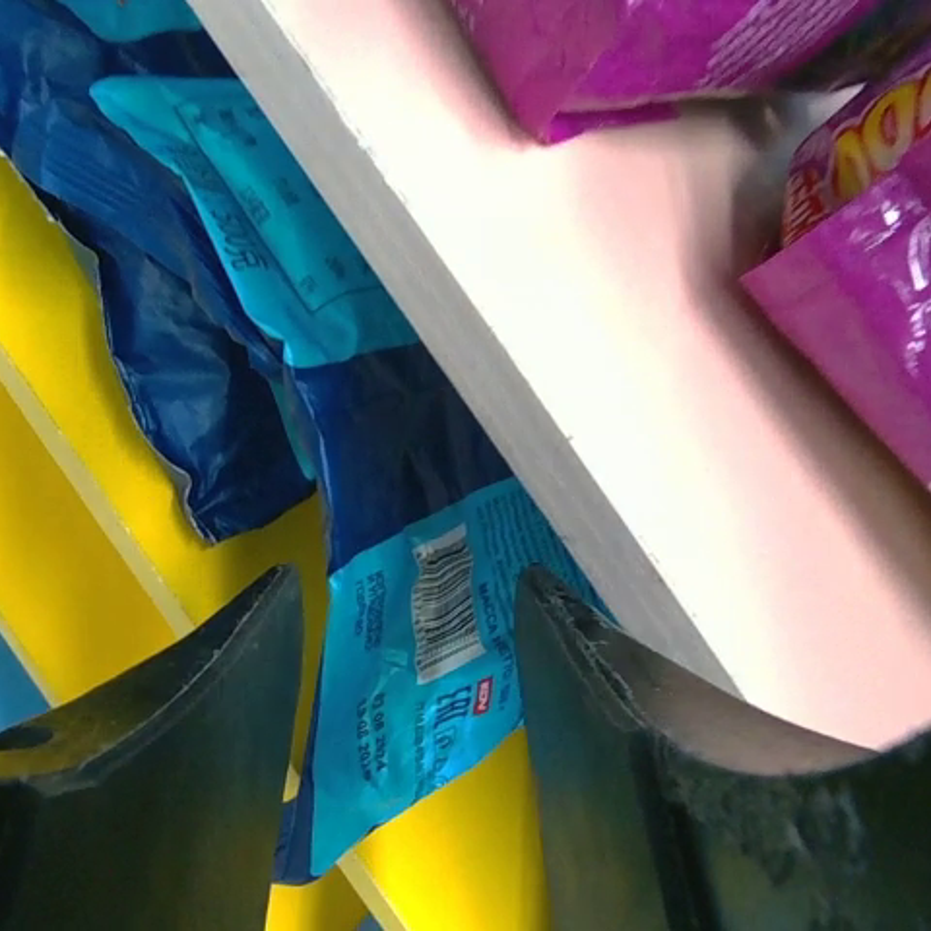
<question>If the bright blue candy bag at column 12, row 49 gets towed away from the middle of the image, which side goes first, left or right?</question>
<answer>left</answer>
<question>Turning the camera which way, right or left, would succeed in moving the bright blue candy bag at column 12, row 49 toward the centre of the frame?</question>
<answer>left</answer>
